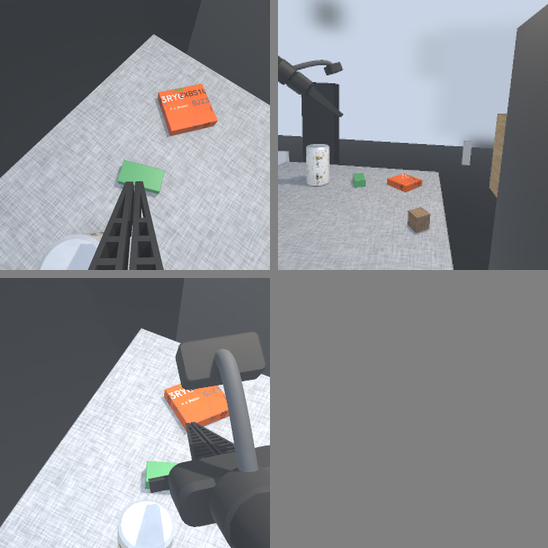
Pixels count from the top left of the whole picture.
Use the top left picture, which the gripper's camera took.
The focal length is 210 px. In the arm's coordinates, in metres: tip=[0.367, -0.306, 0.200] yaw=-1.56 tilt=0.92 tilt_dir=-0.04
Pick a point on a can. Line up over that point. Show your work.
Can: pixel (67, 263)
Spot straight below the gripper: (136, 213)
Gap right in the image: about -0.062 m
Gap up in the image: about -0.049 m
Image right, in the arm's axes = (cos(yaw), sin(yaw)) = (cos(-1.56), sin(-1.56)) = (0.011, -1.000)
Image up, in the arm's axes = (-sin(yaw), cos(yaw)) = (1.000, 0.011)
Move = gap right * image right + gap up * image up = -0.062 * (0.011, -1.000) + (-0.049) * (1.000, 0.011) = (-0.050, 0.061) m
New position = tip + move = (0.367, -0.306) + (-0.050, 0.061) = (0.317, -0.245) m
Distance to move = sqrt((-0.050)^2 + 0.061^2) = 0.079 m
Lined up already (within 0.02 m)? 0.079 >= 0.02, so no
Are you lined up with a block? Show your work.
Block: pixel (142, 174)
Spot straight below the gripper: (136, 213)
Gap right in the image: about 0.008 m
Gap up in the image: about 0.055 m
Image right, in the arm's axes = (cos(yaw), sin(yaw)) = (cos(-1.56), sin(-1.56)) = (0.011, -1.000)
Image up, in the arm's axes = (-sin(yaw), cos(yaw)) = (1.000, 0.011)
Move = gap right * image right + gap up * image up = 0.008 * (0.011, -1.000) + 0.055 * (1.000, 0.011) = (0.055, -0.007) m
New position = tip + move = (0.367, -0.306) + (0.055, -0.007) = (0.422, -0.313) m
Distance to move = sqrt(0.055^2 + (-0.007)^2) = 0.055 m
Lined up (within 0.02 m)? 0.055 >= 0.02, so no
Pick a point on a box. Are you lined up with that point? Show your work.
Box: pixel (186, 109)
Spot straight below the gripper: (136, 213)
Gap right in the image: about 0.085 m
Gap up in the image: about 0.170 m
Image right, in the arm's axes = (cos(yaw), sin(yaw)) = (cos(-1.56), sin(-1.56)) = (0.011, -1.000)
Image up, in the arm's axes = (-sin(yaw), cos(yaw)) = (1.000, 0.011)
Move = gap right * image right + gap up * image up = 0.085 * (0.011, -1.000) + 0.170 * (1.000, 0.011) = (0.171, -0.083) m
New position = tip + move = (0.367, -0.306) + (0.171, -0.083) = (0.538, -0.389) m
Distance to move = sqrt(0.171^2 + (-0.083)^2) = 0.190 m
Lined up (within 0.02 m)? 0.190 >= 0.02, so no
